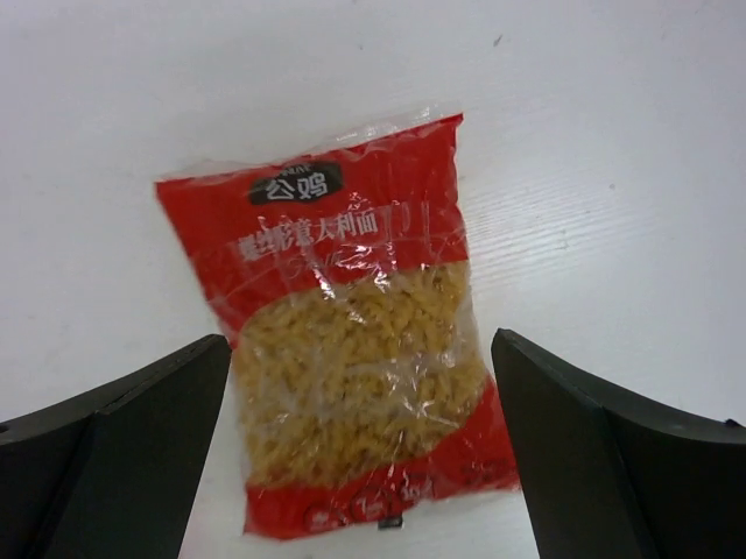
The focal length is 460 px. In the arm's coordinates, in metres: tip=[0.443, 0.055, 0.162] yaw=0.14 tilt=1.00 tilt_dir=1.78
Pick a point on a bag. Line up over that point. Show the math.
Bag: at (330, 255)
Where the gripper would land: (384, 342)
Gap right in the image: about -0.025 m
Gap up in the image: about 0.043 m
Image right, in the arm's axes = (cos(yaw), sin(yaw)) = (cos(0.14), sin(0.14)) = (0.990, 0.140)
Image up, in the arm's axes = (-sin(yaw), cos(yaw)) = (-0.140, 0.990)
Move = gap right * image right + gap up * image up = -0.025 * (0.990, 0.140) + 0.043 * (-0.140, 0.990) = (-0.031, 0.039) m
Goal = tip + move = (0.443, 0.055) + (-0.031, 0.039) = (0.412, 0.094) m
Length of the move = sqrt((-0.031)^2 + 0.039^2) = 0.050 m
Lined up before moving (within 0.02 m)? 0.050 >= 0.02, so no
